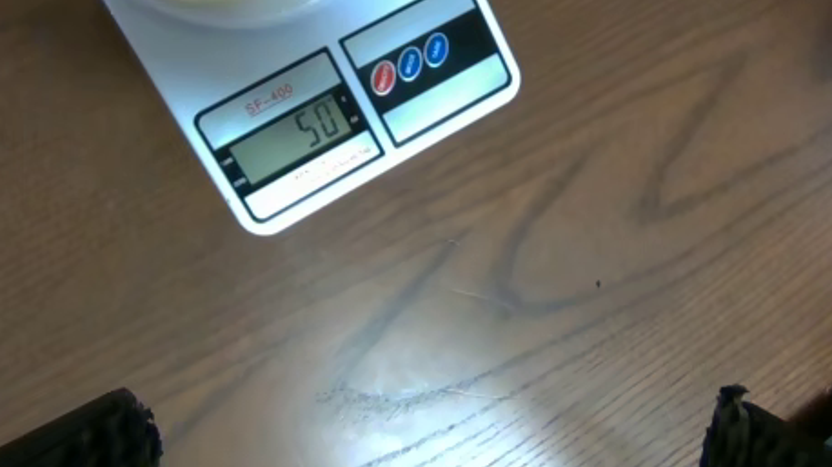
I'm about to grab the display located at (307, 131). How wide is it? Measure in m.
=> 0.020
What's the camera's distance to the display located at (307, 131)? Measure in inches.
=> 10.6
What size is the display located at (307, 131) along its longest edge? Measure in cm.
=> 5.2
